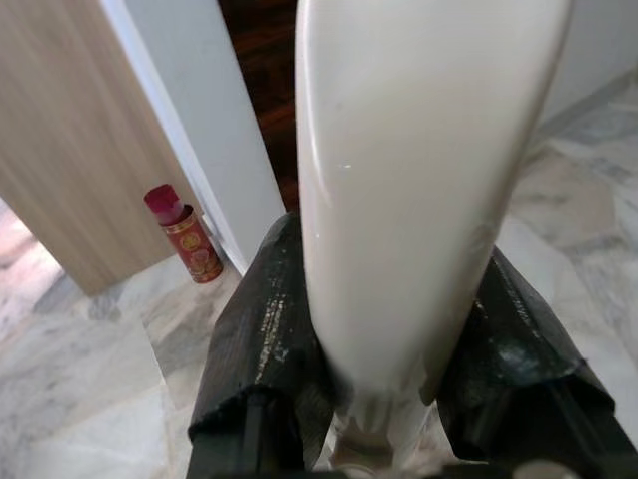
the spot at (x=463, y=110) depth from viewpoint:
6.2 cm.
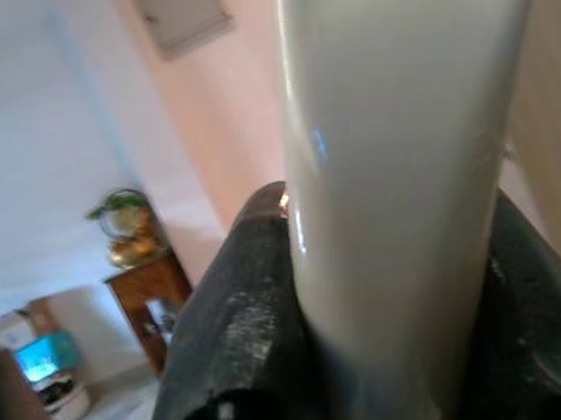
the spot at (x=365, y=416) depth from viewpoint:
6.2 cm.
